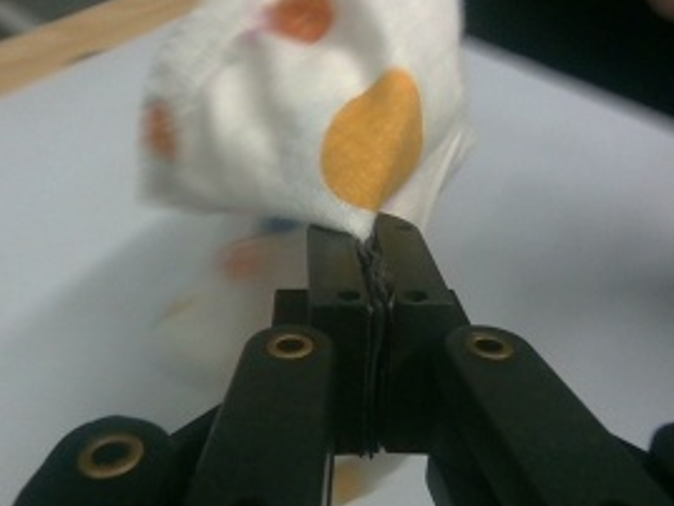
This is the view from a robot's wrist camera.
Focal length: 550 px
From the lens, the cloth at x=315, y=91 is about 116 mm away.
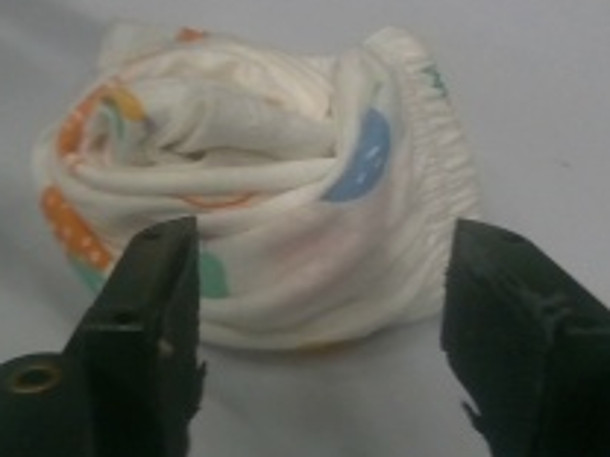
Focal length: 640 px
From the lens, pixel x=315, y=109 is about 140 mm away.
